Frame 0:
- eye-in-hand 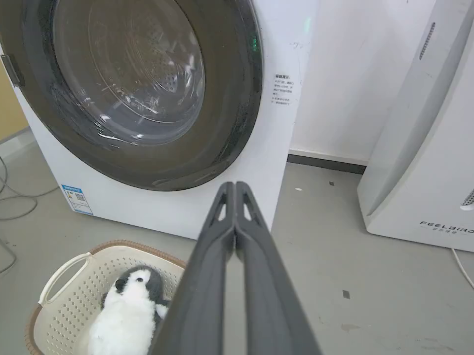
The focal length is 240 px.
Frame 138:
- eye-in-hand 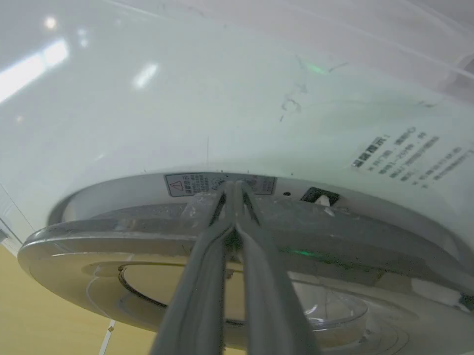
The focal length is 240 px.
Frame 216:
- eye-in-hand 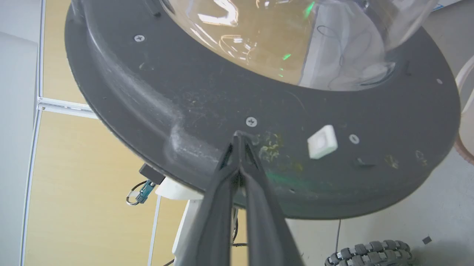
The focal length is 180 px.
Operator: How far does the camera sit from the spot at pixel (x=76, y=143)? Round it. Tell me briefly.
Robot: Roughly 73 cm from the viewpoint.
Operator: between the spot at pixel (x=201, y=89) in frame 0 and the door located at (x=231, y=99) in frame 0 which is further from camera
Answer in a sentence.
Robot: The spot at pixel (x=201, y=89) in frame 0 is farther.
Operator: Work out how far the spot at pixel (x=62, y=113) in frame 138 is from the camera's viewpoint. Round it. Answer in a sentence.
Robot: It's about 11 cm away.
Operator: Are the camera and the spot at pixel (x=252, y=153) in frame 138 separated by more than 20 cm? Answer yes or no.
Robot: no
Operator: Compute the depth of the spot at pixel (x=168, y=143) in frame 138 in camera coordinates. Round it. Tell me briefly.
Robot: Close to 12 cm.
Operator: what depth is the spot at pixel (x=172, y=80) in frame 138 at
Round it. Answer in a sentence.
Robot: I'd say 10 cm.
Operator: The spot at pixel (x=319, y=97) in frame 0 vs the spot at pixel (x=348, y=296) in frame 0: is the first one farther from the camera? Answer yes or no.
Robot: yes
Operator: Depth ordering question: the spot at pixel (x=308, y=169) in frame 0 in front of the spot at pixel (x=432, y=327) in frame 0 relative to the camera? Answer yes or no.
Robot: no
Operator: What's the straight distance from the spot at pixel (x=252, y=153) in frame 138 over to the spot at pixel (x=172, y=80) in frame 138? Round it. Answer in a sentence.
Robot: They're about 5 cm apart.
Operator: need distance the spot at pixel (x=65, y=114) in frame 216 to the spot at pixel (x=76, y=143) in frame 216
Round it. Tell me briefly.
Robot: Close to 13 cm.
